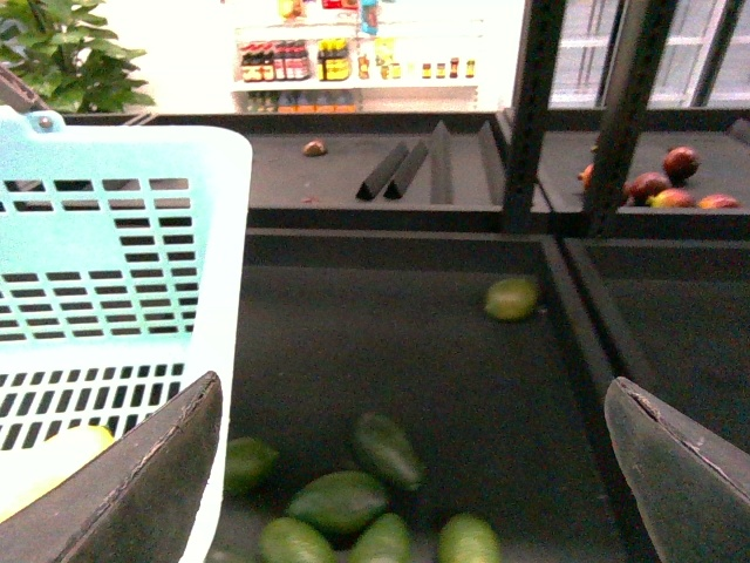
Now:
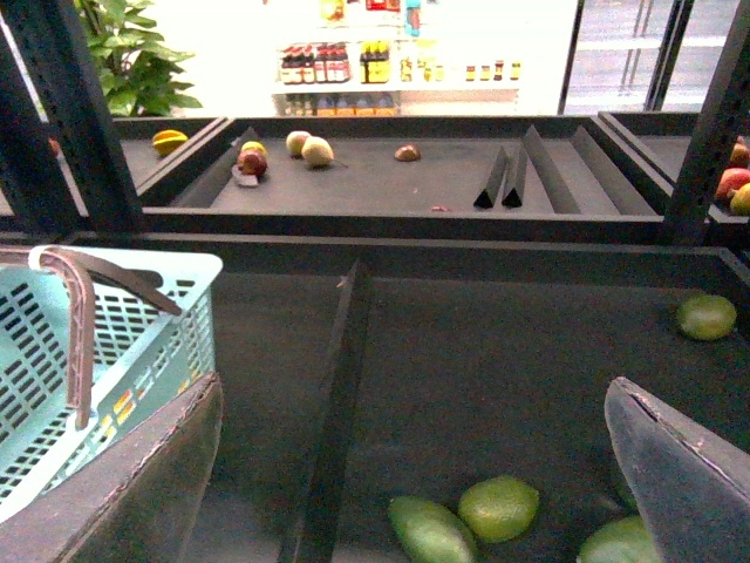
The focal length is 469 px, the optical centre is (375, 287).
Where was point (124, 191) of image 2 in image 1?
hidden
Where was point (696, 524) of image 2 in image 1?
on the gripper
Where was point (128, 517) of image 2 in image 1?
on the gripper
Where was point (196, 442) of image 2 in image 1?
on the gripper
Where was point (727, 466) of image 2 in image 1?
on the gripper
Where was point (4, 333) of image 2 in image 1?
out of view
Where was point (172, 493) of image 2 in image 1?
on the gripper
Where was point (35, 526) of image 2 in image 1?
on the gripper
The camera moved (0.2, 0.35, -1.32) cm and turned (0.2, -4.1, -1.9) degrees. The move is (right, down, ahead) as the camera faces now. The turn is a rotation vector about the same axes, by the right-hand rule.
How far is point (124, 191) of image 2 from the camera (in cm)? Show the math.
Match in image 1: hidden, so can't triangulate
Estimated depth ~ 87.5 cm
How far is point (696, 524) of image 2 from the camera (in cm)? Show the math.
Match in image 1: it moves with the camera, so can't triangulate
Estimated depth ~ 7.5 cm
